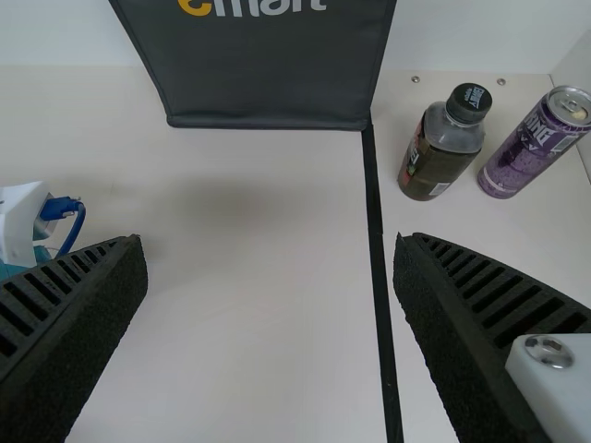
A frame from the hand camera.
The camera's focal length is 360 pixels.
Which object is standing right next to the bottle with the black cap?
A purple can is next to the bottle.
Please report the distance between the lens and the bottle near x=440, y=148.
0.389m
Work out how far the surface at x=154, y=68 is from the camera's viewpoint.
0.456m
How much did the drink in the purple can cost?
Can't tell from the photo.
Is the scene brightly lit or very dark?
The scene is brightly lit, with only soft shadows on the white surface.
